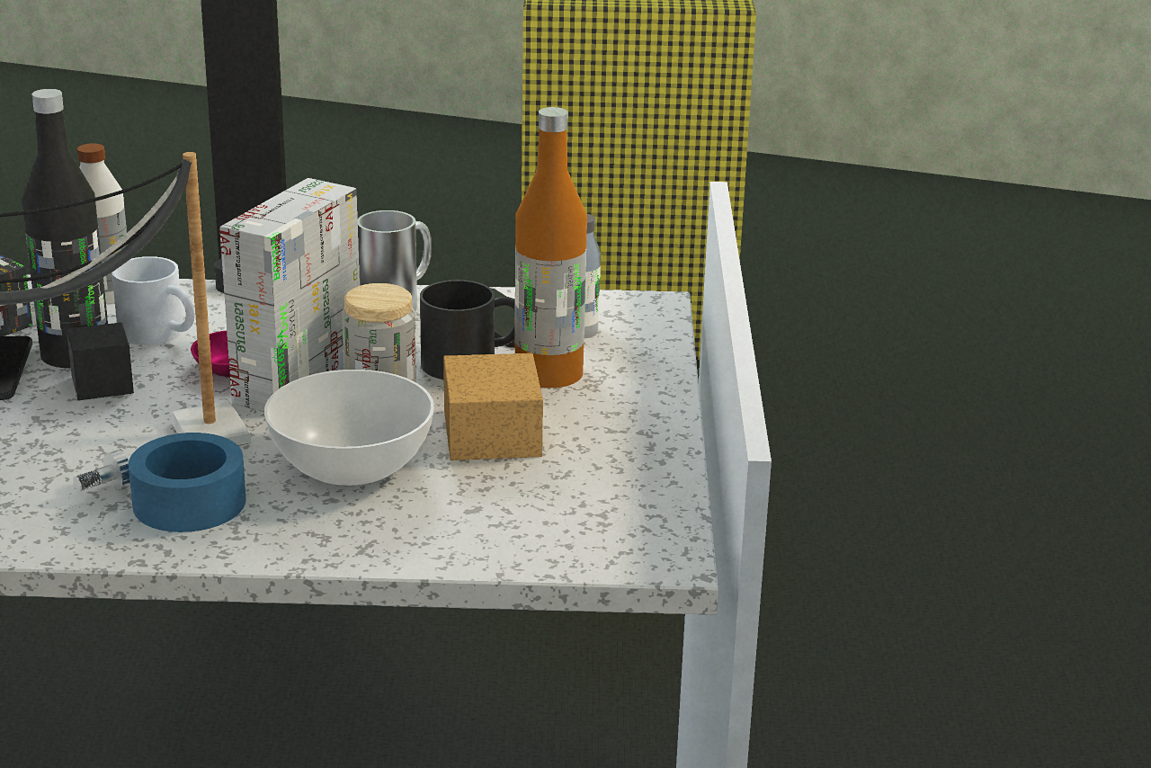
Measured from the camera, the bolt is 6 feet away.
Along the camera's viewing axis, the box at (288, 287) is 6 feet out.
